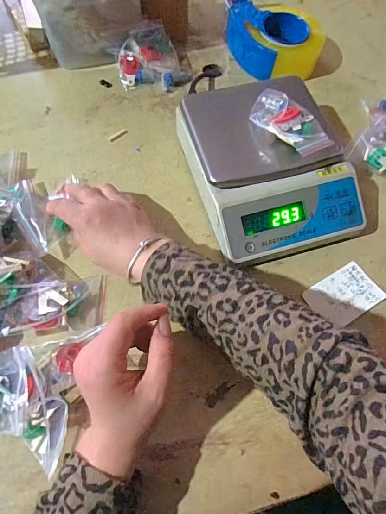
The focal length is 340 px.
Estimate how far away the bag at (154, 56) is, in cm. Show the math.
Opposite edges: (118, 72), (191, 72)
Real span: about 12.1 cm
Apparent span = 191 - 118 = 73 px
Distance = focal length * real span / apparent span = 340 * 12.1 / 73 = 56.4 cm
